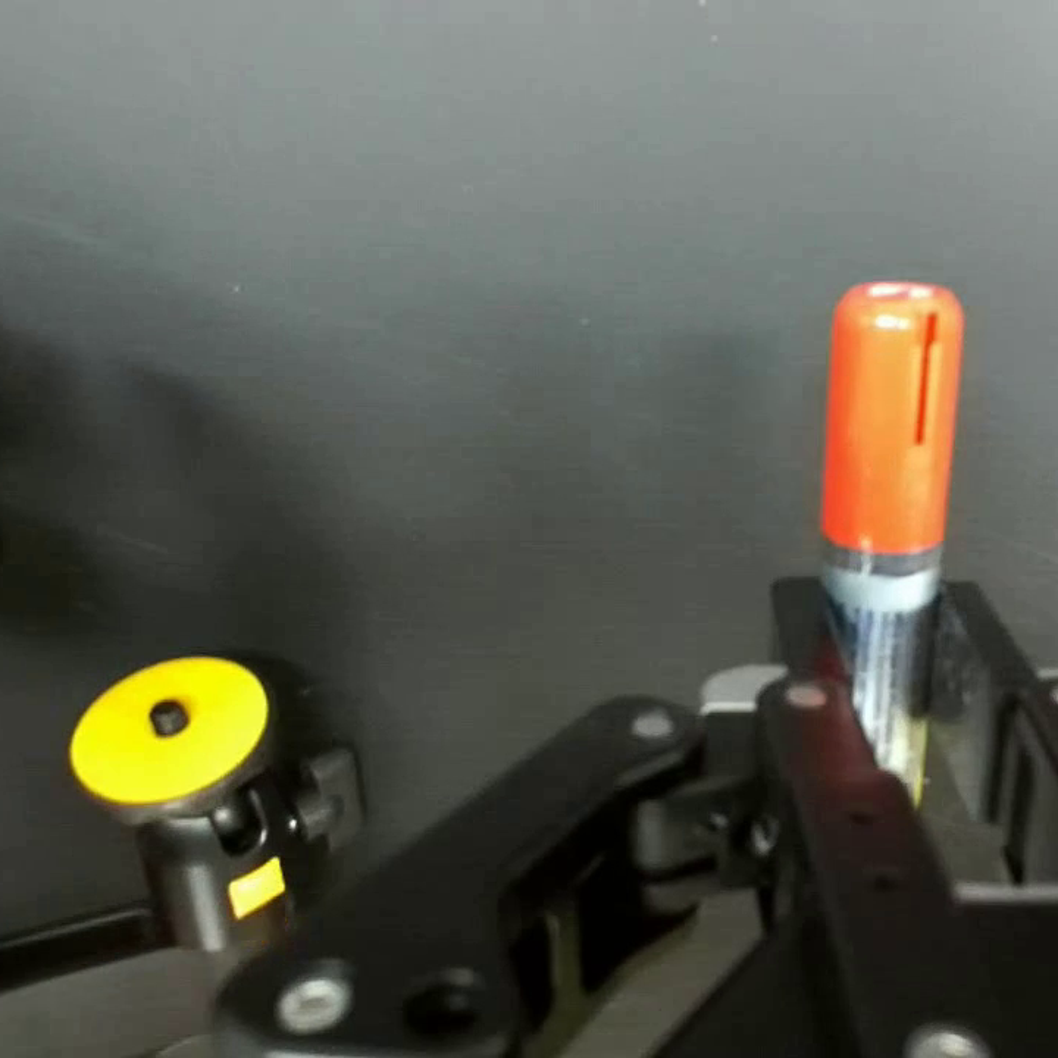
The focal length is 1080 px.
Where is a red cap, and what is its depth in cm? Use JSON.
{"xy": [897, 340], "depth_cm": 14.7}
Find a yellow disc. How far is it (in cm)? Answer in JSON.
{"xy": [138, 766], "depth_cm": 19.3}
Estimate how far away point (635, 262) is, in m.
0.204
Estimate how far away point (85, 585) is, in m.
0.229
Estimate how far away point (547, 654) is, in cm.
23.4
